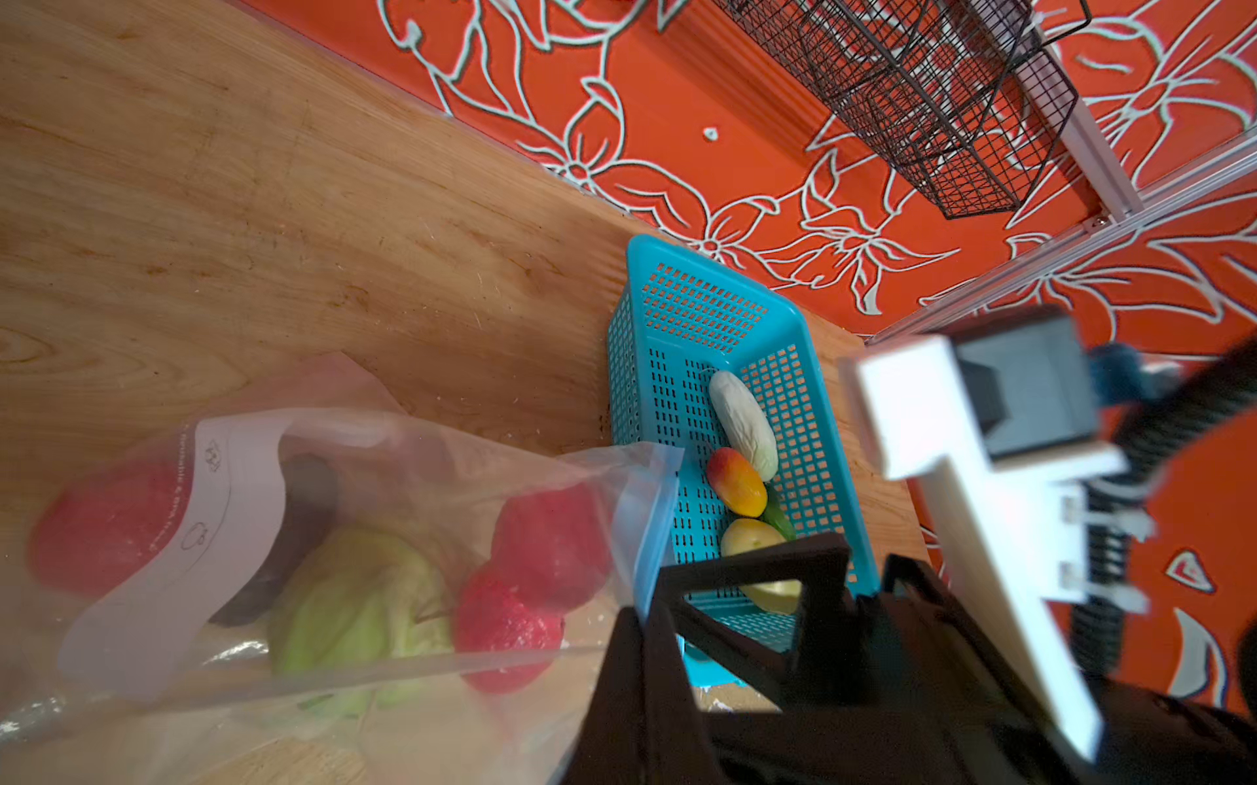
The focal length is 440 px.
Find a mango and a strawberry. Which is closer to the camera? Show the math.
Mango: at (735, 481), depth ≈ 45.9 cm
Strawberry: at (512, 628), depth ≈ 23.1 cm
Comparison: 23.1 < 45.9
Answer: strawberry
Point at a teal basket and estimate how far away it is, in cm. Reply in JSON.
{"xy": [696, 322], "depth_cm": 53.0}
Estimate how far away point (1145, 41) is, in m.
0.47
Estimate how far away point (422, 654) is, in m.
0.23
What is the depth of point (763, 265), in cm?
74.1
